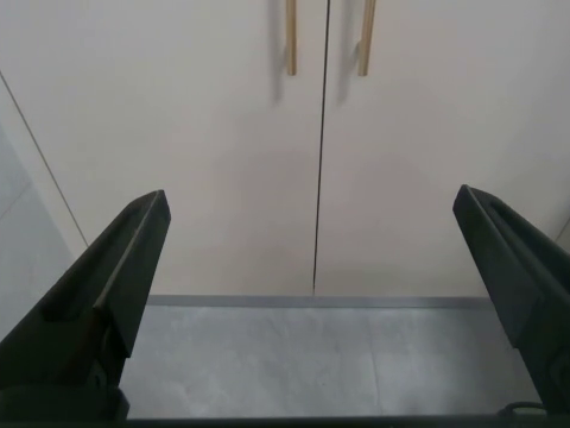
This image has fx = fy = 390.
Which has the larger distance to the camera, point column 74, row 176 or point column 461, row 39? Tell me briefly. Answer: Probably point column 74, row 176.
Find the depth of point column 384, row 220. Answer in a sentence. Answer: Its depth is about 65.1cm.
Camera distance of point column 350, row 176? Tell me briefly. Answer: Close to 58.8cm.
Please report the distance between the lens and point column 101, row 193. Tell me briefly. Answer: Looks like 60.4cm.
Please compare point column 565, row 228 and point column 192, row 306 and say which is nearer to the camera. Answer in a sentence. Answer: I'd say point column 565, row 228.
